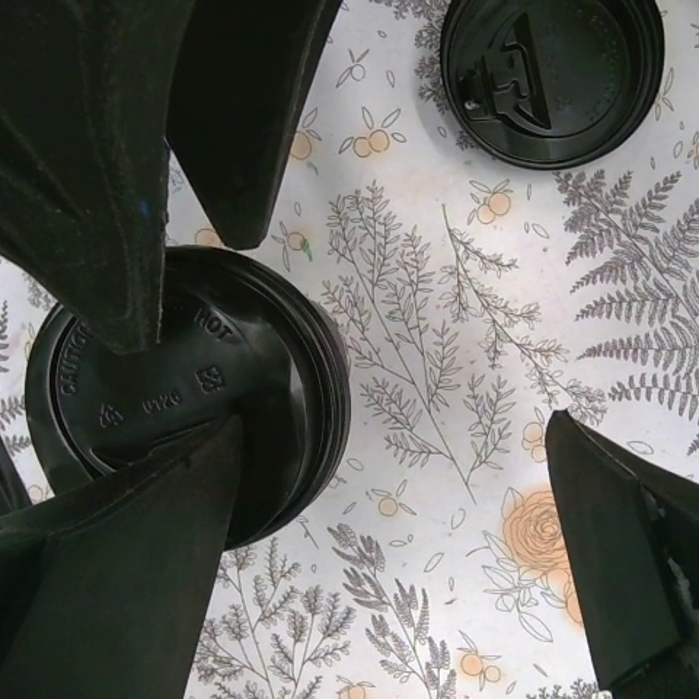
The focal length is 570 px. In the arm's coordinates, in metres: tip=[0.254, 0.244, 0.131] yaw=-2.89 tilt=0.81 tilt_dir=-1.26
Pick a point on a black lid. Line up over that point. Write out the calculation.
Black lid: at (552, 80)
Spot straight below the gripper: (413, 381)
Error right in the picture ~ 0.060 m
Error up in the picture ~ 0.131 m
Picture right, in the arm's axes = (cos(yaw), sin(yaw)) = (cos(-2.89), sin(-2.89)) = (-0.969, -0.249)
Picture up, in the arm's axes = (-sin(yaw), cos(yaw)) = (0.249, -0.969)
Move = error right * picture right + error up * picture up = 0.060 * (-0.969, -0.249) + 0.131 * (0.249, -0.969) = (-0.026, -0.142) m
Target = tip + move = (0.254, 0.244) + (-0.026, -0.142) = (0.228, 0.102) m
Distance to move = sqrt((-0.026)**2 + (-0.142)**2) = 0.144 m
Lined up to begin with (within 0.02 m)? 0.144 >= 0.02, so no
